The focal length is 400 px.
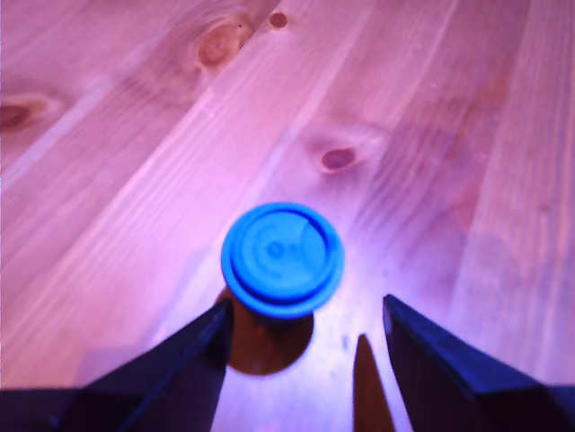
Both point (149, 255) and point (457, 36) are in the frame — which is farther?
point (457, 36)

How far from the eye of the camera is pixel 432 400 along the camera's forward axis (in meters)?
0.09

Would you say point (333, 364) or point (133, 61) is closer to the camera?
point (333, 364)

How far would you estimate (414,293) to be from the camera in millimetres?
157

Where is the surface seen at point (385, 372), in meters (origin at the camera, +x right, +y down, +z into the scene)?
(0.033, 0.053, 0.140)

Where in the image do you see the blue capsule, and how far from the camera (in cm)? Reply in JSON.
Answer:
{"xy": [283, 259], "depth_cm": 11.4}

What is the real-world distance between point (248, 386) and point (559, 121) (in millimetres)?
203

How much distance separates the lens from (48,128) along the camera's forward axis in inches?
7.53

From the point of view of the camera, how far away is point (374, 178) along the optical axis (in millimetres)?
186

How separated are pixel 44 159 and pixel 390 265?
0.16 meters

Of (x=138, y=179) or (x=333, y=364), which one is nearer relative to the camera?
(x=333, y=364)

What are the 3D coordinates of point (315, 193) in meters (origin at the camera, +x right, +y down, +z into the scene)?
(0.011, -0.011, 0.180)

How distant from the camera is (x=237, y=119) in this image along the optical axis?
202mm

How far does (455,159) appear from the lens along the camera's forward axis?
19.5cm

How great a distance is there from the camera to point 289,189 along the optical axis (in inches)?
7.11

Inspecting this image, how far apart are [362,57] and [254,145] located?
91 millimetres

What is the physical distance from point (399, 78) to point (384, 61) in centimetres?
1.6

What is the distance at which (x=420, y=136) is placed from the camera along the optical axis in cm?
20.2
